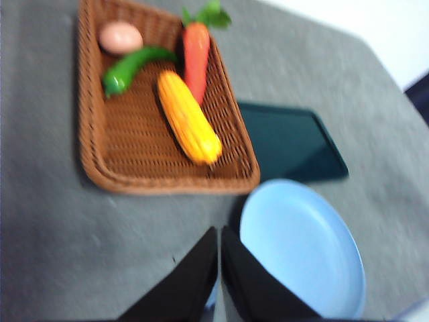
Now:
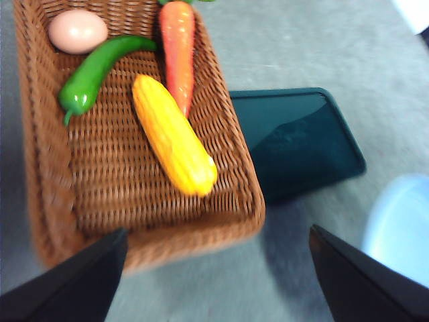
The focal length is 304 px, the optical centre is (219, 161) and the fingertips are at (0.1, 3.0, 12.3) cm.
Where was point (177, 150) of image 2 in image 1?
[190, 123]
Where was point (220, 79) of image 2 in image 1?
[227, 83]
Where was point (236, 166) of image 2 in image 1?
[237, 144]
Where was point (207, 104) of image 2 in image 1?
[216, 99]
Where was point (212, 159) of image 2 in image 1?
[217, 137]
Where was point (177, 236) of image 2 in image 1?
[189, 177]
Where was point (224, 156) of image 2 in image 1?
[228, 137]
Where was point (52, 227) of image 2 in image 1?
[98, 149]
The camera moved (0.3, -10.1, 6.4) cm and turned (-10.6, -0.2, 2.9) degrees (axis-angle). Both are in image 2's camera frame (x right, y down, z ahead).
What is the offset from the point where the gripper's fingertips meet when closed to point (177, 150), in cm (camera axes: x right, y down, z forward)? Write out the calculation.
Match in image 1: (190, 123)
Lens distortion: small
With the camera's turn undone = (190, 123) rotated by (10.6, 0.2, -2.9) degrees = (186, 65)
Parallax in y = 65 - 150 = -85 px
Pixels from centre = 65 - 161 = -96 px
Depth = (focal length × move down - pixels from centre × move ahead) / parallax = (304 × (-10.1) - (-96) × 6.4) / (-85) = (-3070.4 - (-614.4)) / (-85) = -2456 / (-85) = 28.9 cm
Right of the camera = (x - centre x) × depth / focal length = (177 - 219) × 28.9 / 304 = -4.0 cm
Down from the camera = (y - centre y) × depth / focal length = (150 - 161) × 28.9 / 304 = -1.0 cm
Offset = (right, down, depth) - fingertips = (-4.0, -1.0, 28.9) - (0.1, 3.0, 12.3) = (-4.1, -4.0, 16.6) cm
Would closing now pinch that exact spot? no
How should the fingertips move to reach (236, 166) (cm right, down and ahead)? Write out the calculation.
Match in image 1: (237, 144)
Lens distortion: small
With the camera's turn undone = (237, 144) rotated by (10.6, 0.2, -2.9) degrees = (236, 85)
Parallax in y = 85 - 166 = -81 px
Pixels from centre = 85 - 161 = -76 px
Depth = (focal length × move down - pixels from centre × move ahead) / parallax = (304 × (-10.1) - (-76) × 6.4) / (-81) = (-3070.4 - (-486.4)) / (-81) = -2584 / (-81) = 31.9 cm
Right of the camera = (x - centre x) × depth / focal length = (236 - 219) × 31.9 / 304 = 1.8 cm
Down from the camera = (y - centre y) × depth / focal length = (166 - 161) × 31.9 / 304 = 0.5 cm
Offset = (right, down, depth) - fingertips = (1.8, 0.5, 31.9) - (0.1, 3.0, 12.3) = (1.7, -2.5, 19.6) cm
Would closing now pinch that exact spot? no
